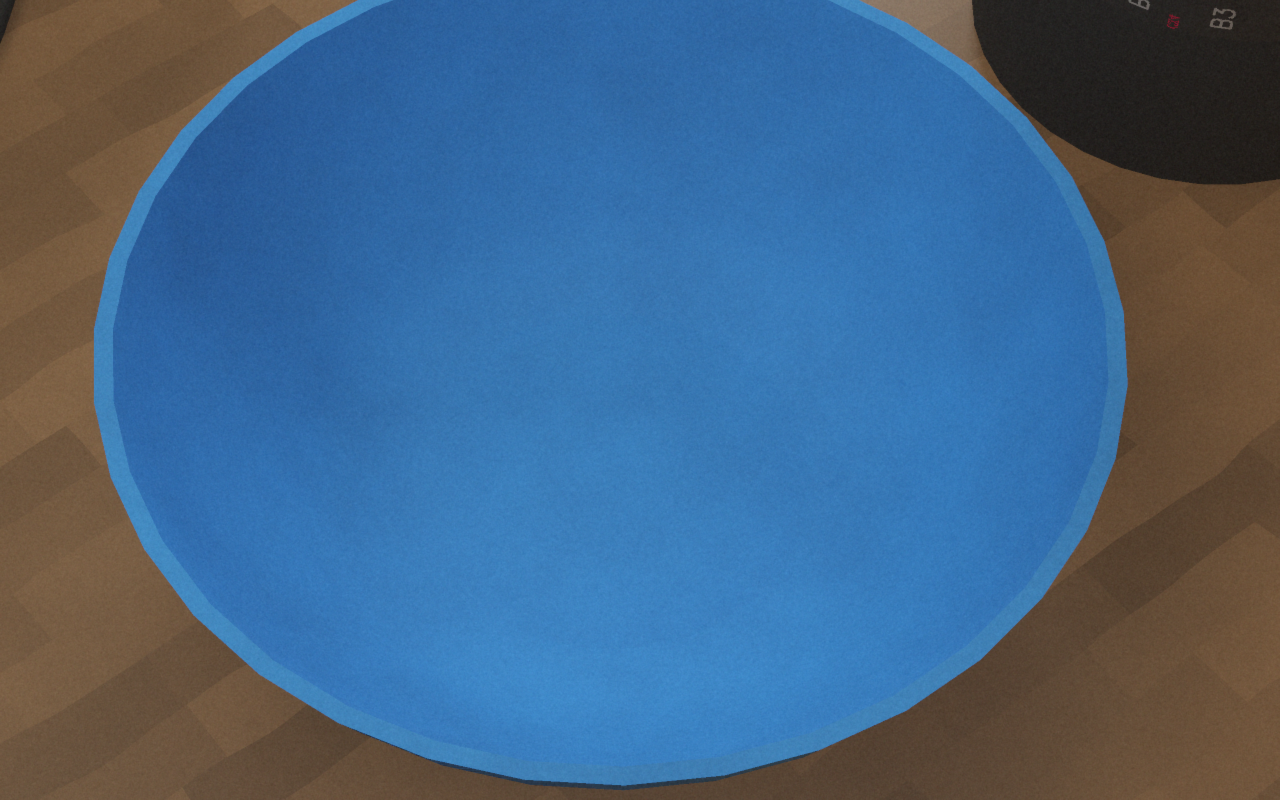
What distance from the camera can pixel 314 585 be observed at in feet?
1.452

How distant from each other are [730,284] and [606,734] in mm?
99

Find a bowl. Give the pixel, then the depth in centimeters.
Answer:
(610,377), 48.0 centimeters

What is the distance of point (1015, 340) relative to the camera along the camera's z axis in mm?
455

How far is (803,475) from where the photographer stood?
1.538ft

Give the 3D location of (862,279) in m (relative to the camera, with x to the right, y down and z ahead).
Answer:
(0.040, -0.021, 0.480)

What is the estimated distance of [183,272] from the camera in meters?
0.451

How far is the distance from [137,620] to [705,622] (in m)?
0.096

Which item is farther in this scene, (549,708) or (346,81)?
(346,81)

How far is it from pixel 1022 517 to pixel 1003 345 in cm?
3.8

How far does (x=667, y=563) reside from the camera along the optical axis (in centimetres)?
45.8

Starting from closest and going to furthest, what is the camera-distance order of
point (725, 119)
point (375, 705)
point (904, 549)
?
point (375, 705)
point (904, 549)
point (725, 119)

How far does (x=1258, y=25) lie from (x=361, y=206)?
16.2 cm

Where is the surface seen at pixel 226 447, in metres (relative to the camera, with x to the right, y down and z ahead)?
(-0.069, 0.008, 0.448)

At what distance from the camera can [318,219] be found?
1.556ft

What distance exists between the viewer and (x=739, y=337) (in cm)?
48.5

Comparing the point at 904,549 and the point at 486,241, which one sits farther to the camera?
the point at 486,241

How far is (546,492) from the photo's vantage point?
0.466m
